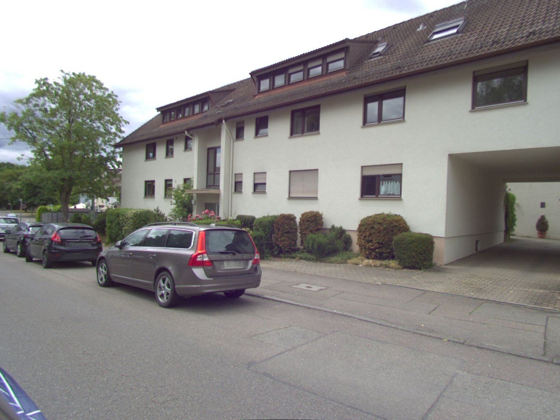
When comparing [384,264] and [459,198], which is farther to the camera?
[459,198]

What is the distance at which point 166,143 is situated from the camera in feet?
80.6

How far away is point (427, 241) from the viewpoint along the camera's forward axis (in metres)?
10.4

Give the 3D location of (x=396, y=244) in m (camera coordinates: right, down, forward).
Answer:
(3.65, 1.06, 10.91)

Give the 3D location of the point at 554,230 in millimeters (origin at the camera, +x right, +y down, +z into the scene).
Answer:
(17282, 1284, 21907)

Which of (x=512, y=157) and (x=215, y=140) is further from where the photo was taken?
(x=215, y=140)

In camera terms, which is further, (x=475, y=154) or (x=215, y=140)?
(x=215, y=140)

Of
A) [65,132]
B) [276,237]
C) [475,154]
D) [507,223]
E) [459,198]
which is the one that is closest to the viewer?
[475,154]

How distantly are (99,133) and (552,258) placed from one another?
3127 centimetres

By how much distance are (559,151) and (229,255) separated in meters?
10.3

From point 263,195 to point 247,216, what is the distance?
4.85 feet

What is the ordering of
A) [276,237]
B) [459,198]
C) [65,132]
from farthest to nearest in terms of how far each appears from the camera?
[65,132], [276,237], [459,198]

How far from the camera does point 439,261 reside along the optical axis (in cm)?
1156

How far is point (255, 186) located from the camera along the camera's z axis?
1768 centimetres

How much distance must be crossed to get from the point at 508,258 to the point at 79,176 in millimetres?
27551

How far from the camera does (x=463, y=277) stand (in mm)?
9789

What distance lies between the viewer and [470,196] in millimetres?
13464

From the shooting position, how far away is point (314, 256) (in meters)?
13.4

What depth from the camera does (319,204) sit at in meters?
14.8

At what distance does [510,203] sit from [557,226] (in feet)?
19.7

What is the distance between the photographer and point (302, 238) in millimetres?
15579

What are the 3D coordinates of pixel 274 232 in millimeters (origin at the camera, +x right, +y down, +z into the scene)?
(-225, 917, 14741)

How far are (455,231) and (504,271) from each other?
1.95 metres
